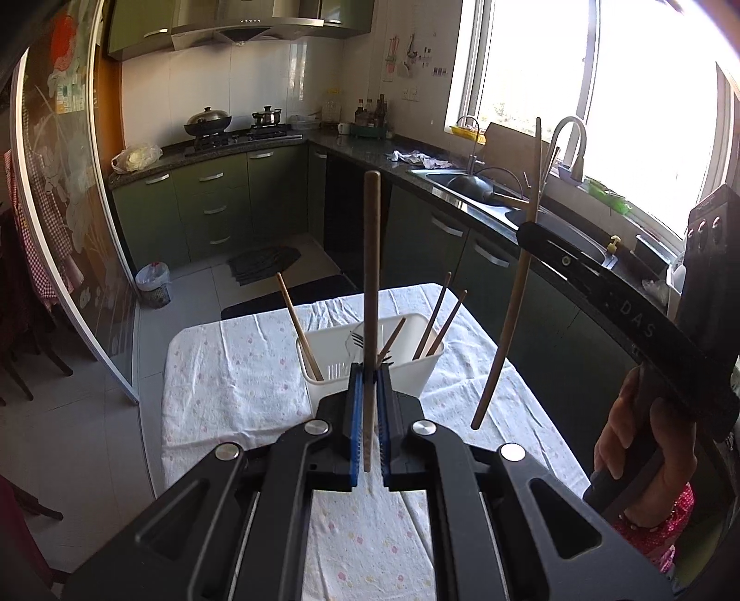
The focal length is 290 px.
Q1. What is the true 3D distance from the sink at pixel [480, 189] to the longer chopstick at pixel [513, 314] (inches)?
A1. 36.9

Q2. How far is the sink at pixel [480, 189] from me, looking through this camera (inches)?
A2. 37.2

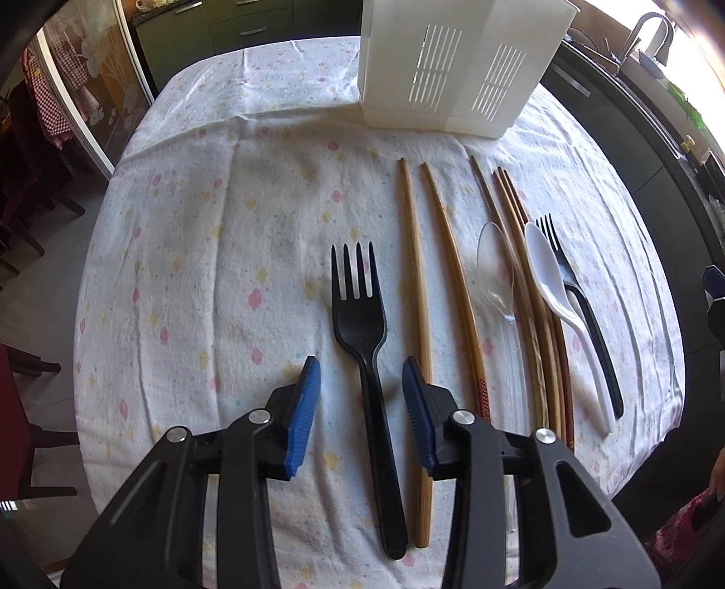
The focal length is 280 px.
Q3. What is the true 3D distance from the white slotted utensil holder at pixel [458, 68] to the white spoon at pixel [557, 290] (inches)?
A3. 6.4

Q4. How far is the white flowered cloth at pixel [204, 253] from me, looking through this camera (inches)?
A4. 5.7

